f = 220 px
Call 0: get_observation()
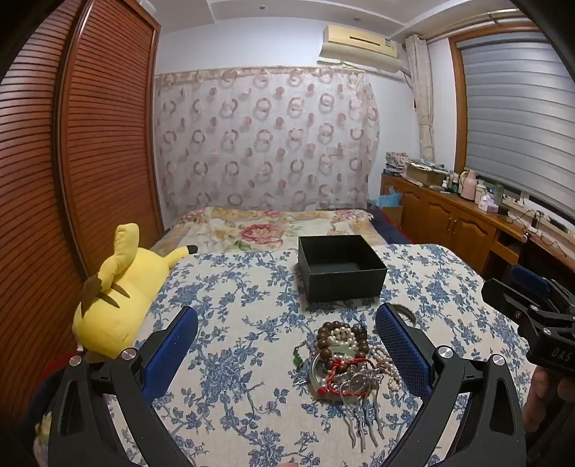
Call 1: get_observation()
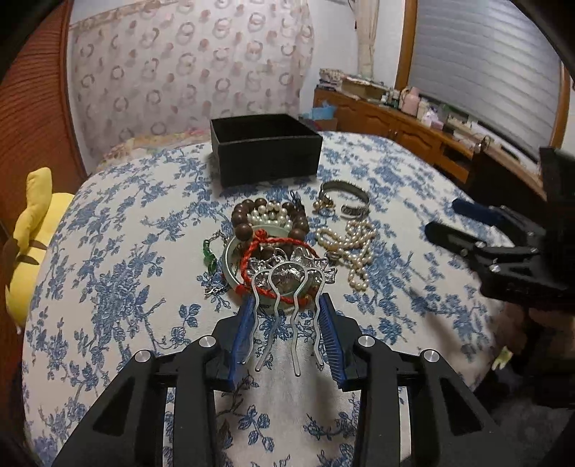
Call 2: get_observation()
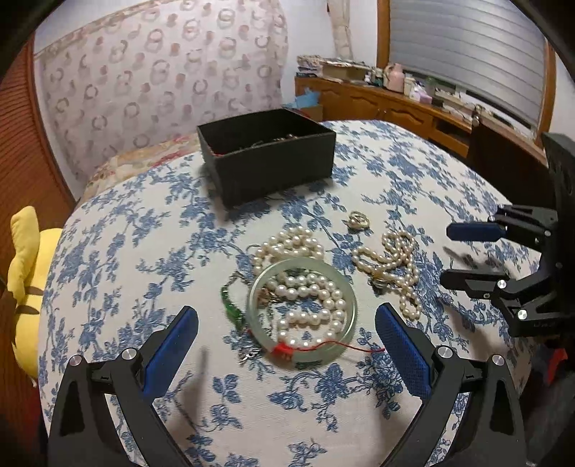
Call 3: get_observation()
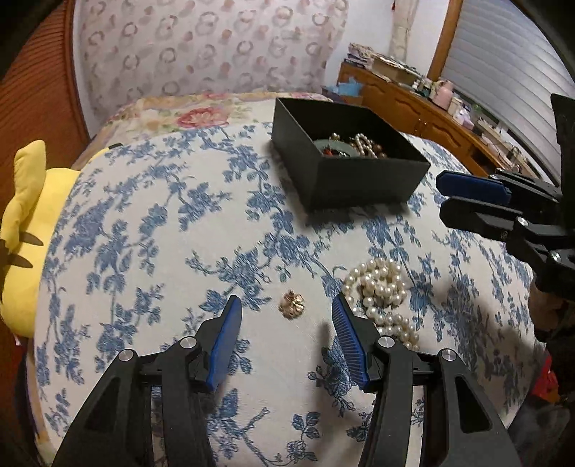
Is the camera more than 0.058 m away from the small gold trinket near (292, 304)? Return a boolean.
True
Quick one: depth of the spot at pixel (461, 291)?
0.16 m
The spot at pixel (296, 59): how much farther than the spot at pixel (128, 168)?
1.28 m
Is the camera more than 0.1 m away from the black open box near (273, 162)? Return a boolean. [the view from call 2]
True
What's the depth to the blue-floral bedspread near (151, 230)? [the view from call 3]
0.15 m
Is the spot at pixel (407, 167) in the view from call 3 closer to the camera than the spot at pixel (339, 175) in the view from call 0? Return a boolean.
True
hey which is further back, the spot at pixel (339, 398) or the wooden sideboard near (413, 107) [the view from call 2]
The wooden sideboard near (413, 107)
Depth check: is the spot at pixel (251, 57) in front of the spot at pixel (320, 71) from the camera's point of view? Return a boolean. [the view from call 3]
True
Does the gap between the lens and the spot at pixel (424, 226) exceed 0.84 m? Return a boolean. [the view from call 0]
True
